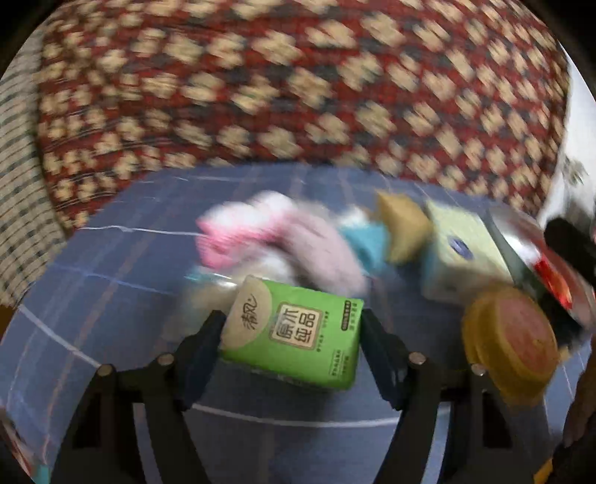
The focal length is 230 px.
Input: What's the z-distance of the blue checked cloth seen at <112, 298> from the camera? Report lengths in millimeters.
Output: 174 millimeters
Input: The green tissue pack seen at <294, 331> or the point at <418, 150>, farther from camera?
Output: The point at <418, 150>
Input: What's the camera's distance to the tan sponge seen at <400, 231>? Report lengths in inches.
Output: 8.0 inches
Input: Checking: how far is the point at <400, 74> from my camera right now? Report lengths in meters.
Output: 0.302 meters
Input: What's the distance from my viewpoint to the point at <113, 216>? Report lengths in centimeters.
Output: 29.6 centimeters
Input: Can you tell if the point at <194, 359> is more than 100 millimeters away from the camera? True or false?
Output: False
